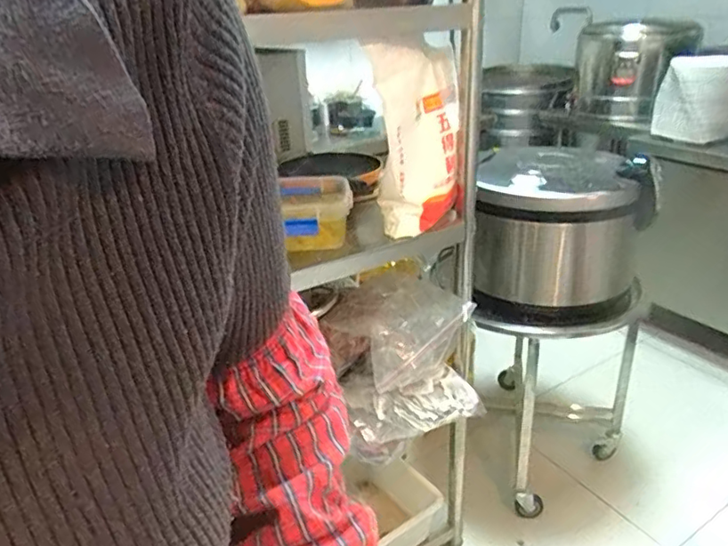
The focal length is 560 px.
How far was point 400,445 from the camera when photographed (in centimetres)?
108.2

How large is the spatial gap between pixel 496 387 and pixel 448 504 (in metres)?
0.78

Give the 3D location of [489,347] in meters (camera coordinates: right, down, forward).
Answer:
(0.478, 0.282, 2.111)

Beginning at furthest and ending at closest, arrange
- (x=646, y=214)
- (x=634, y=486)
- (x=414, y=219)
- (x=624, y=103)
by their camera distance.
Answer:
1. (x=624, y=103)
2. (x=634, y=486)
3. (x=646, y=214)
4. (x=414, y=219)

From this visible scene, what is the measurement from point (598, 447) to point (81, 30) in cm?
189.7

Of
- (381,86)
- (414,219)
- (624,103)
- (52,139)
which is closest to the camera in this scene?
(52,139)

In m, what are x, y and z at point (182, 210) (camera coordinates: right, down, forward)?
(-0.063, -0.022, 0.194)

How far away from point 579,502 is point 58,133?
1756 mm

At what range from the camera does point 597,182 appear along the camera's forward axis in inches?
50.06

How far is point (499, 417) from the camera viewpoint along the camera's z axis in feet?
6.09

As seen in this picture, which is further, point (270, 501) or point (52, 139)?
point (270, 501)

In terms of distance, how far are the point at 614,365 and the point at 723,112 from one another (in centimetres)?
96.1

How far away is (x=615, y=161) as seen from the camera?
4.841 feet

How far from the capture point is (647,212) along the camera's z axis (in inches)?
50.41

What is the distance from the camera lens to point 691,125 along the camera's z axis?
2.04 meters

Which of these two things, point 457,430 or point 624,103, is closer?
point 457,430

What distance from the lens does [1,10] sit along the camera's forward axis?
14.7cm

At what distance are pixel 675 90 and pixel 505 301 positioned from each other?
4.059ft

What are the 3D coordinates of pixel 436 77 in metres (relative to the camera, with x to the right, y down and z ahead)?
(0.126, -0.341, 0.970)

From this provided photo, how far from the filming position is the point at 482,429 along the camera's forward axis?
1.82 meters

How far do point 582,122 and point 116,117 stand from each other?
278.5cm

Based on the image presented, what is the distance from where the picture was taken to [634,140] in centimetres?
226.4

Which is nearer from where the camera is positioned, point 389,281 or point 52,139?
point 52,139
